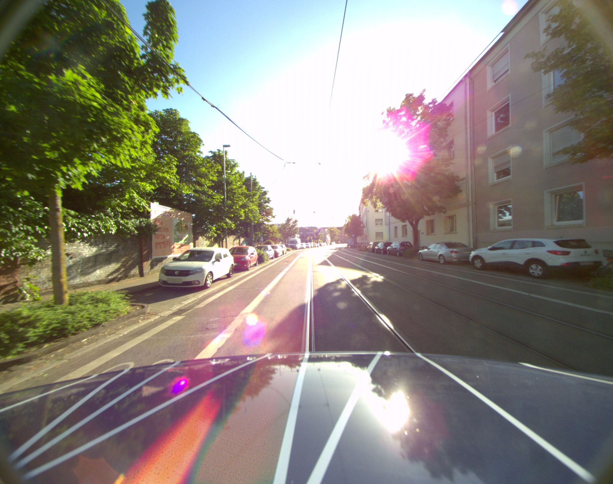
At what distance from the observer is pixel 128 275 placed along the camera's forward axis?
9.07m

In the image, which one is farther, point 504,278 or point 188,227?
point 188,227

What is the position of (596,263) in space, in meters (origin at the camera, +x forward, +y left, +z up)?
(7.61, -10.21, -0.67)

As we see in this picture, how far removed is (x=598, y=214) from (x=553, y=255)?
4.01 metres

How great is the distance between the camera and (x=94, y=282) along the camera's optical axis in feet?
25.1

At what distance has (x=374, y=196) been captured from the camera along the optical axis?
807 inches

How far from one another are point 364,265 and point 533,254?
839 cm

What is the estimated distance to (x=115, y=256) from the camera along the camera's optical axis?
847 centimetres

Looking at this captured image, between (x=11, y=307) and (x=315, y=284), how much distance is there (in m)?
8.47

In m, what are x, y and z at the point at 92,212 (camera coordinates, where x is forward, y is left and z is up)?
(7.90, 7.90, 1.18)

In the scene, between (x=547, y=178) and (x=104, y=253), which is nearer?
(x=104, y=253)

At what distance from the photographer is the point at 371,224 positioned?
5132cm

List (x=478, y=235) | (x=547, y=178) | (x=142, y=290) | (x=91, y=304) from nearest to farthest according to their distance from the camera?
(x=91, y=304) → (x=142, y=290) → (x=547, y=178) → (x=478, y=235)

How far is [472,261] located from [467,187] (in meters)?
8.12

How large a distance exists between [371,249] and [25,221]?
30405mm

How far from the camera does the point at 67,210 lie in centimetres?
762

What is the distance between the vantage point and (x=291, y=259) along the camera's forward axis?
2165 centimetres

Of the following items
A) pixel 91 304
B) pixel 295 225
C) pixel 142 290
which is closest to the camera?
pixel 91 304

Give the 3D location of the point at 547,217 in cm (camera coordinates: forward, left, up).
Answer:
(1114, -1242, 138)

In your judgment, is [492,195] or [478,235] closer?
[492,195]

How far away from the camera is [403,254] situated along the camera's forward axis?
21366mm

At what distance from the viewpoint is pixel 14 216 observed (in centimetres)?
545

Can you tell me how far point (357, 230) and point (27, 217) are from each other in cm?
4923
